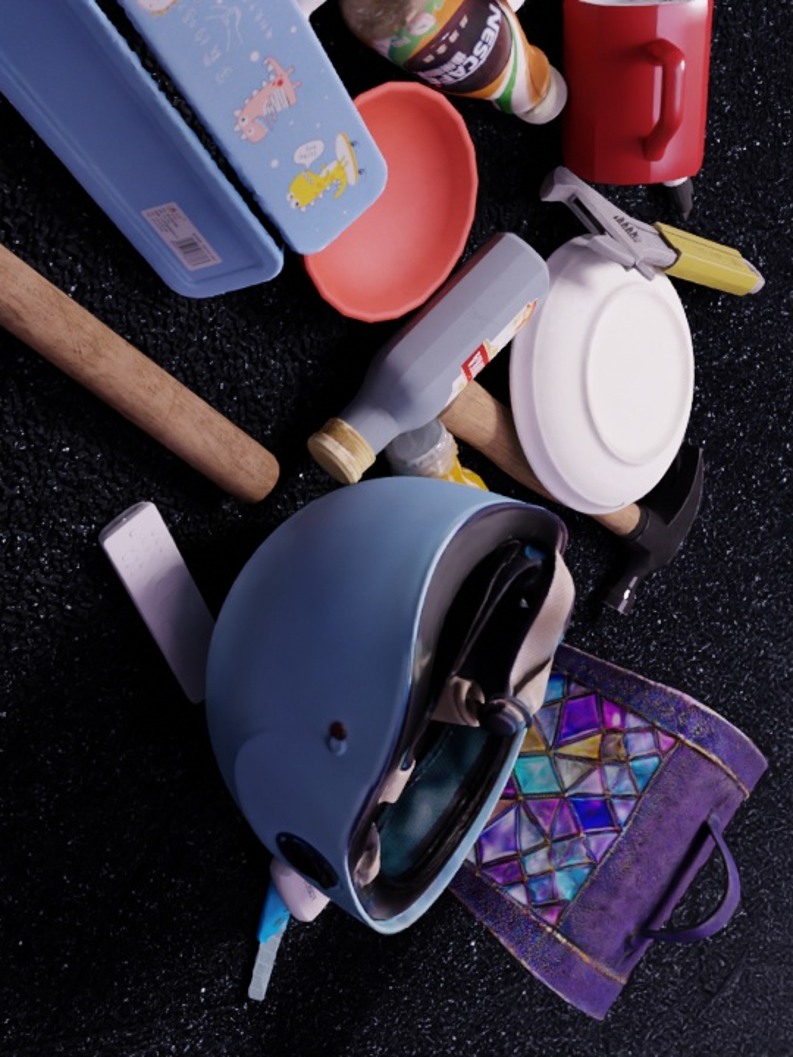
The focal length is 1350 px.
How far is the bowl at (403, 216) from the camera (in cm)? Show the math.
Opposite edges: (435, 91), (363, 321)
Actual size across the view ≈ 12.5 cm
Size in pixels = √((435 − 363)² + (321 − 91)²) = 241 px
Depth = focal length × actual size / size in pixels = 1350 × 12.5 / 241 = 70.0 cm
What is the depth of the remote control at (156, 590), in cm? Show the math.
Opposite edges: (107, 524), (203, 699)
Actual size across the view ≈ 10.7 cm
Size in pixels = √((203 − 107)² + (699 − 524)²) = 200 px
Depth = focal length × actual size / size in pixels = 1350 × 10.7 / 200 = 72.2 cm
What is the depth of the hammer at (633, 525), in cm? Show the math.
Opposite edges: (473, 381), (650, 576)
Actual size across the view ≈ 17.9 cm
Size in pixels = √((650 − 473)² + (576 − 381)²) = 263 px
Depth = focal length × actual size / size in pixels = 1350 × 17.9 / 263 = 91.9 cm
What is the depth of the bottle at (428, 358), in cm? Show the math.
Opposite edges: (533, 249), (327, 472)
Actual size across the view ≈ 17.0 cm
Size in pixels = √((533 − 327)² + (472 − 249)²) = 304 px
Depth = focal length × actual size / size in pixels = 1350 × 17.0 / 304 = 75.5 cm
